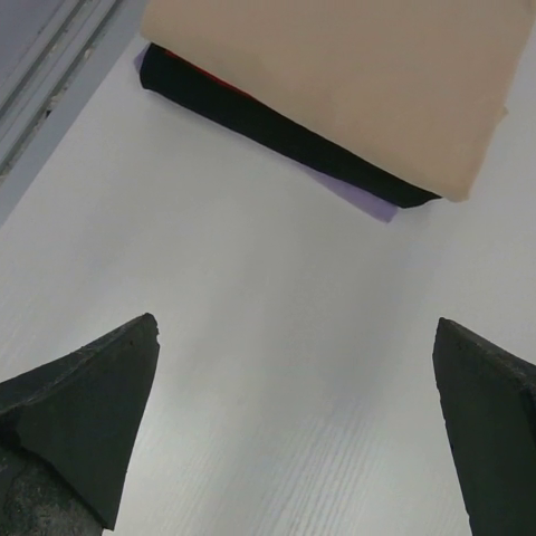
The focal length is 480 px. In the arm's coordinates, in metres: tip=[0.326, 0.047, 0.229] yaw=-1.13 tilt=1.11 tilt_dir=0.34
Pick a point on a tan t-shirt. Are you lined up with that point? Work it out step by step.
Tan t-shirt: pixel (385, 72)
Where the gripper would land if it went straight down: (233, 355)
Error right in the image ~ 0.088 m
Error up in the image ~ 0.189 m
Image right, in the arm's axes = (cos(yaw), sin(yaw)) = (cos(-1.13), sin(-1.13)) = (0.427, -0.904)
Image up, in the arm's axes = (-sin(yaw), cos(yaw)) = (0.904, 0.427)
Move = error right * image right + error up * image up = 0.088 * (0.427, -0.904) + 0.189 * (0.904, 0.427) = (0.208, 0.001) m
Goal = tip + move = (0.326, 0.047) + (0.208, 0.001) = (0.534, 0.048) m
Length of the move = sqrt(0.208**2 + 0.001**2) = 0.208 m
Lined up (within 0.02 m)? 0.208 >= 0.02, so no
